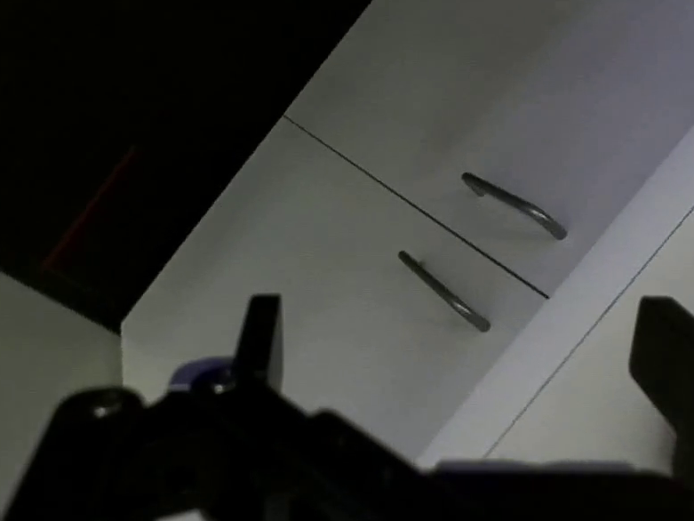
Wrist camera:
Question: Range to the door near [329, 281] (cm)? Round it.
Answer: approx. 66 centimetres

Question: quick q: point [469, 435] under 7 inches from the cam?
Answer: no

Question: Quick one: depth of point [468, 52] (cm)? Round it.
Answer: approx. 72 centimetres

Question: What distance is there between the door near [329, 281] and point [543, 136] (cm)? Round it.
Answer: approx. 25 centimetres

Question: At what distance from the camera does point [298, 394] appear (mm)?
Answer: approx. 586 millimetres

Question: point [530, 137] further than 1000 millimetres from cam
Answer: no

